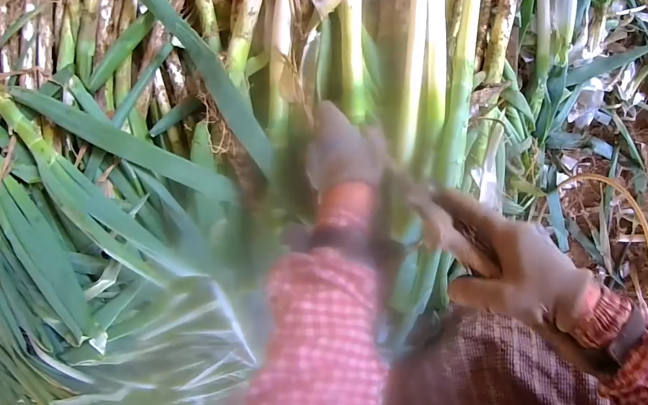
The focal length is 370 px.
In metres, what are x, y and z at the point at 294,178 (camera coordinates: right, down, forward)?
(-0.041, -0.033, 0.511)

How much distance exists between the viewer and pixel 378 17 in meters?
0.473

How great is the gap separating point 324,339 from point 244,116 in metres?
0.299

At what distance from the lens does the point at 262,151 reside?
1.550 feet

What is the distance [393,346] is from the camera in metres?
0.499

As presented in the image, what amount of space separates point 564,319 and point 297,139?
39.0 cm

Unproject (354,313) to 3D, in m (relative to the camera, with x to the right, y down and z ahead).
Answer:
(0.024, 0.092, 0.300)

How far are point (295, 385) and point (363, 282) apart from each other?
10.8cm

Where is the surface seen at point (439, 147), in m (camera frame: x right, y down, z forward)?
(0.136, -0.066, 0.424)

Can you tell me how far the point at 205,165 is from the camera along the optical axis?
1.589 feet

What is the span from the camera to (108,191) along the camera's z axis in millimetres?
464

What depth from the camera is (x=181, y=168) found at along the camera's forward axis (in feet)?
1.579

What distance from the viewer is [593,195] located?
2.495 feet

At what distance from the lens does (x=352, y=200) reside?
14.10 inches

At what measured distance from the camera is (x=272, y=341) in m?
0.283

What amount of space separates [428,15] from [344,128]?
0.182 metres
